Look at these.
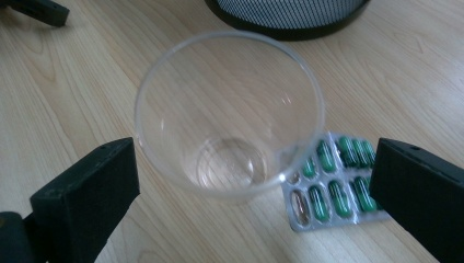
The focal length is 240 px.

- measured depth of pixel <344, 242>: 150 mm.
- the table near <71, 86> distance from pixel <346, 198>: 233 mm.
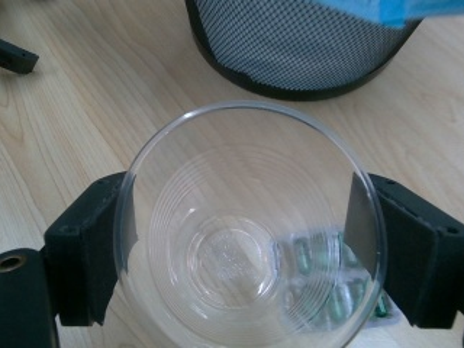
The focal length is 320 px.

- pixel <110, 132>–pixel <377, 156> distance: 202 mm.
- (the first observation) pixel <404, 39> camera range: 223 mm.
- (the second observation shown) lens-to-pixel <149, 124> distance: 245 mm.
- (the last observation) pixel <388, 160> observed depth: 235 mm.
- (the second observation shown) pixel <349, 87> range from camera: 250 mm.
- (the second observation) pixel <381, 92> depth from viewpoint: 259 mm.
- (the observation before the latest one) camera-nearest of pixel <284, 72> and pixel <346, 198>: Pixel <346, 198>.
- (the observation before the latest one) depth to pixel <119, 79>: 211 mm.
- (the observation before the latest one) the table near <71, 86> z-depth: 209 mm.
